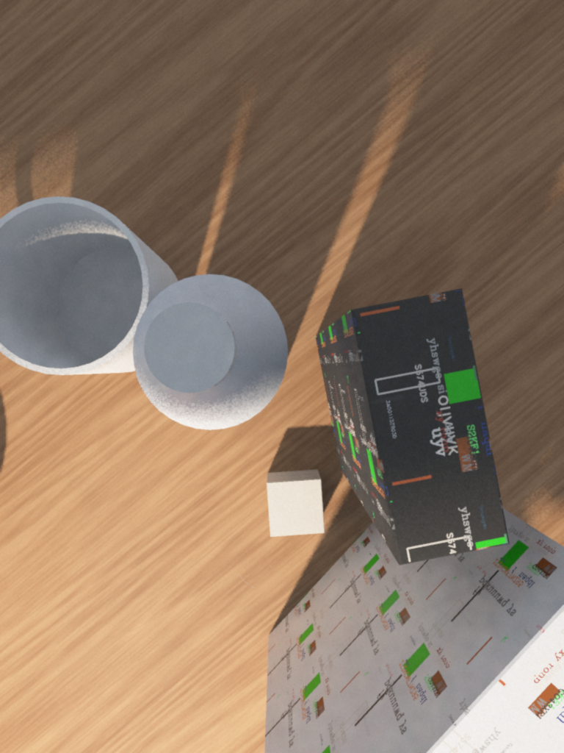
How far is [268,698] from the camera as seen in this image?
0.32 metres

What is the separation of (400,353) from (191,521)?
24.3 centimetres

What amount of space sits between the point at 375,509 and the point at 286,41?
318 millimetres

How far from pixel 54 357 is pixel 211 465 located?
0.408 feet

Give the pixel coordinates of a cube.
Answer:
(295,503)

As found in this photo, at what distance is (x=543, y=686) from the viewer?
0.612 feet

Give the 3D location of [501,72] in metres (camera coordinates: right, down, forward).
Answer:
(0.147, -0.204, 0.392)

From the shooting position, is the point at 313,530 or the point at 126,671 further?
the point at 126,671

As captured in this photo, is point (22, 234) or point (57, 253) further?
point (57, 253)

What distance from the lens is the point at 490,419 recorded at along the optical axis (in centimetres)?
39.6

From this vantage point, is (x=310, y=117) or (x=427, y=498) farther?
(x=310, y=117)

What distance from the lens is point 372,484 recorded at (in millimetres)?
236

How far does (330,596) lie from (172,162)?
29.7 cm

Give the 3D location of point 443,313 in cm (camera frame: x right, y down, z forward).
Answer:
(5.6, -2.2, 20.3)

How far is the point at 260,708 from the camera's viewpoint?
0.40 m

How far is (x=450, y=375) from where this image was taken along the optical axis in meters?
0.20

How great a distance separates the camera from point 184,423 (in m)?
0.25

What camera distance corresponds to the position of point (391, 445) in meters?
0.20
